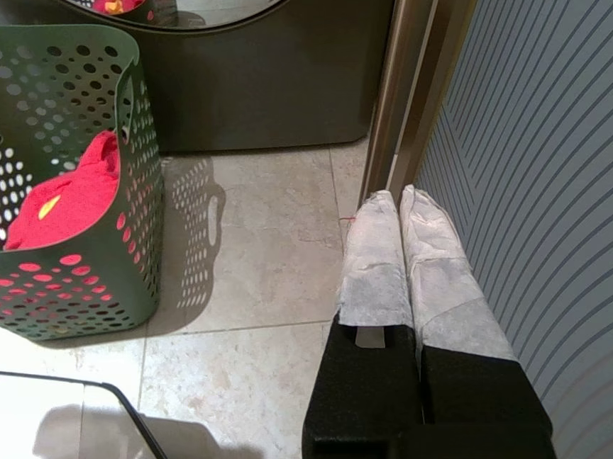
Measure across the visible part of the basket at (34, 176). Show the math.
Actual span ≈ 47.8 cm
Edge pixels: (34, 25), (34, 341)
Span in the image = 341 − 25 = 316 px
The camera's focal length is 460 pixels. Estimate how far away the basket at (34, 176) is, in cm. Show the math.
Depth = focal length × actual span ÷ span in the image = 460 × 47.8 ÷ 316 = 69.6 cm
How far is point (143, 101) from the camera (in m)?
0.688
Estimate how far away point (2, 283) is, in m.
0.527
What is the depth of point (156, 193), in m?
0.760
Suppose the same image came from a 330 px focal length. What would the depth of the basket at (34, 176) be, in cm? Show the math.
Depth = focal length × actual span ÷ span in the image = 330 × 47.8 ÷ 316 = 49.9 cm
